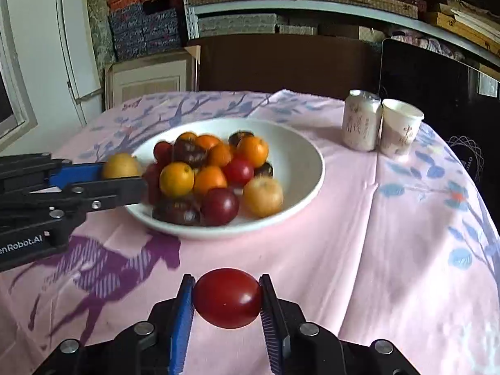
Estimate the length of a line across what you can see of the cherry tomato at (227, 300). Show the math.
Real span: about 2.8 cm
Edge pixels: (227, 267), (227, 329)
Apparent span = 329 - 267 = 62 px
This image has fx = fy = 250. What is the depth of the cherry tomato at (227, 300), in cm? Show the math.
Depth = focal length * real span / apparent span = 250 * 2.8 / 62 = 11.3 cm
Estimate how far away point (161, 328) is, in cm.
7.9
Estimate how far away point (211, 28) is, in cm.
101.0
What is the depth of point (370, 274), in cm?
20.1
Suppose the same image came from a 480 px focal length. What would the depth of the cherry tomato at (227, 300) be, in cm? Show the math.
Depth = focal length * real span / apparent span = 480 * 2.8 / 62 = 21.7 cm
